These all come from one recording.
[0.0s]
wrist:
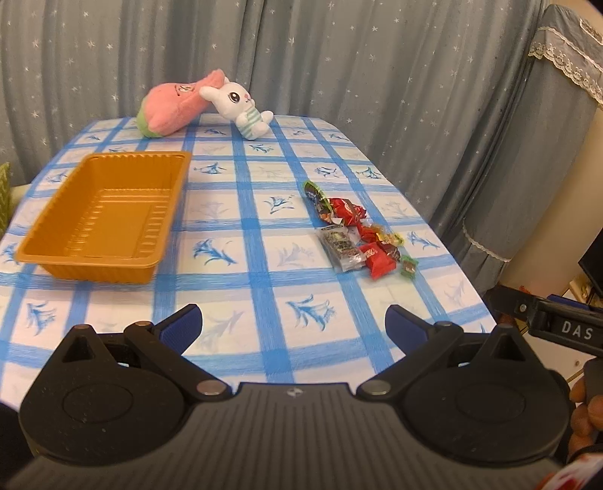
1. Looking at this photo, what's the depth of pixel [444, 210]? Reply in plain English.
It's about 142 cm away.
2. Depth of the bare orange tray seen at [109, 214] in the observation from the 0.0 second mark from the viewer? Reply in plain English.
39 cm, roughly.
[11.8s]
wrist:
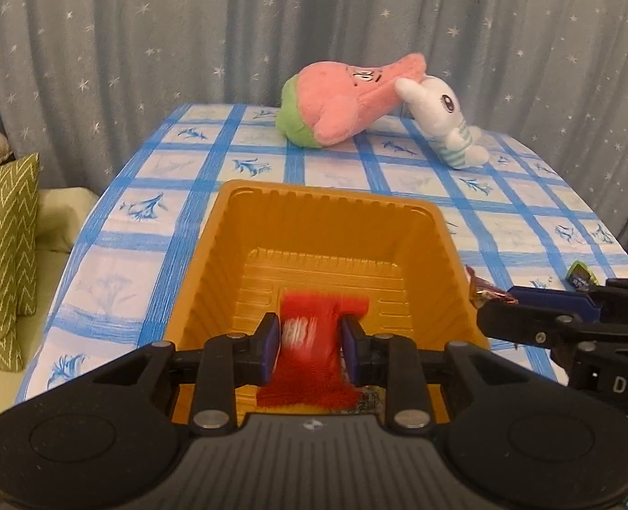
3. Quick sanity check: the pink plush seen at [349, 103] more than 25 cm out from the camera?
yes
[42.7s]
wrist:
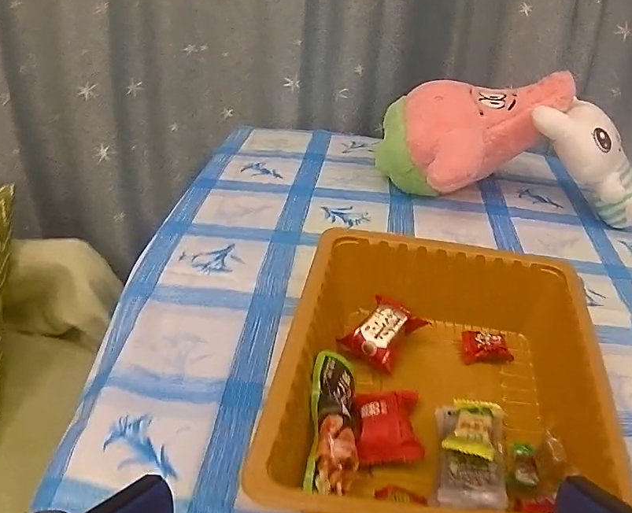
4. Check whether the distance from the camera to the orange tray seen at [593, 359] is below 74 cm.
yes
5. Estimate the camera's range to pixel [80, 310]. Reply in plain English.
93 cm or so.
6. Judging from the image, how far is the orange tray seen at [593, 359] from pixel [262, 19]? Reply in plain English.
Roughly 69 cm.
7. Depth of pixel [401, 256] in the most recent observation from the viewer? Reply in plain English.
49 cm from the camera.
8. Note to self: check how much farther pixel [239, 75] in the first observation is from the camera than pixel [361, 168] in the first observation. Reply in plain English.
Something like 13 cm.
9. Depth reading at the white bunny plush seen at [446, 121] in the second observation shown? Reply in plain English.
About 46 cm from the camera.
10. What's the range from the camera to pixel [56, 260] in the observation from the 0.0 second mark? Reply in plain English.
Somewhere near 24 cm.
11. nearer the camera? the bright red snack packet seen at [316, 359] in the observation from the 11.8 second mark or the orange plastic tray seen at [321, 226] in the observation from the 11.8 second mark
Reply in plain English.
The bright red snack packet is in front.
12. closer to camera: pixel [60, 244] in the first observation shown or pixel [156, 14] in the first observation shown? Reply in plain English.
Pixel [60, 244] in the first observation shown, I think.
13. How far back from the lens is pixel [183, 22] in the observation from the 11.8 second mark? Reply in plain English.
About 55 cm.
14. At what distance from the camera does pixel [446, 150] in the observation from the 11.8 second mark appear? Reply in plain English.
Roughly 51 cm from the viewpoint.
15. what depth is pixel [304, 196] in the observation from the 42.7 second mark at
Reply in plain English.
It's about 69 cm away.
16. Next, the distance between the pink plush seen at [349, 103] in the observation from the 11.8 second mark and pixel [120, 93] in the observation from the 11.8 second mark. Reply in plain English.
Roughly 57 cm in a straight line.
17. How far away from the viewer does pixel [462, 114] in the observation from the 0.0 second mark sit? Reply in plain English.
It's roughly 99 cm from the lens.
